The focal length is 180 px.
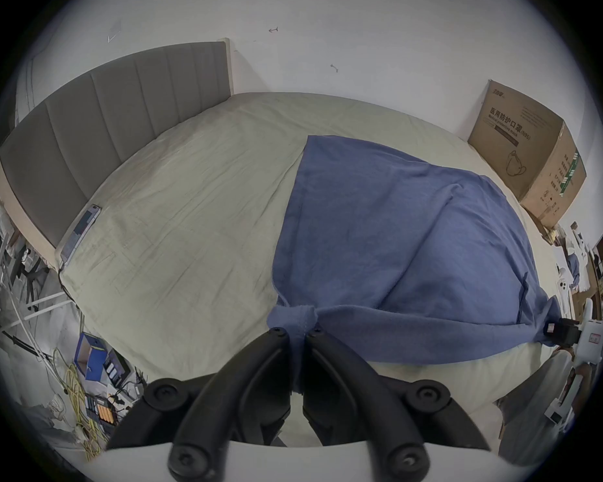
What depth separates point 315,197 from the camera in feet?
0.850

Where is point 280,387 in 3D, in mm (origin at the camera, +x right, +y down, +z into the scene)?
(-10, 74, 73)

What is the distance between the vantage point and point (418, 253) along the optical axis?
0.206 meters

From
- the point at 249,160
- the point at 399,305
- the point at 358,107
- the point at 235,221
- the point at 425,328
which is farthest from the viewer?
the point at 358,107

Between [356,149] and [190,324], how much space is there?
15.90 inches

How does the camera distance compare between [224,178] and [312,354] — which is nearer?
[312,354]

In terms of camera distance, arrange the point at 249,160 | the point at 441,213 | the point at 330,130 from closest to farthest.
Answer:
the point at 441,213 → the point at 249,160 → the point at 330,130

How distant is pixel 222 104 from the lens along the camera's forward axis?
65.5 cm

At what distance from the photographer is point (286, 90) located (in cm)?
81.9

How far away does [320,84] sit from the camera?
0.766 m

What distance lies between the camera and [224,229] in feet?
0.718

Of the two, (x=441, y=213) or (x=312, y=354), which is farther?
(x=441, y=213)

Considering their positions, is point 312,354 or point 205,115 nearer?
point 312,354

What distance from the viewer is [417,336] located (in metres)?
0.124

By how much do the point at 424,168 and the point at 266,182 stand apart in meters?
0.342

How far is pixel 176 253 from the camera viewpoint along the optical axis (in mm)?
194

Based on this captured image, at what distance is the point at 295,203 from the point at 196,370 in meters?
0.228

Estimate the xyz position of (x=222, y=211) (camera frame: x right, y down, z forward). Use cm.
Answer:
(-10.9, -4.1, 23.8)

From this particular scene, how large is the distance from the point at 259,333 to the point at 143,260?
0.182m

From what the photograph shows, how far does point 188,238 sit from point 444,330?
0.982 ft

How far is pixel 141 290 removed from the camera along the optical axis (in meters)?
0.160

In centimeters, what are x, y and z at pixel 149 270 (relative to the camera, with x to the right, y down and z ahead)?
(-18.9, 3.7, 17.7)

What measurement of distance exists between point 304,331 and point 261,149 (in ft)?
1.160
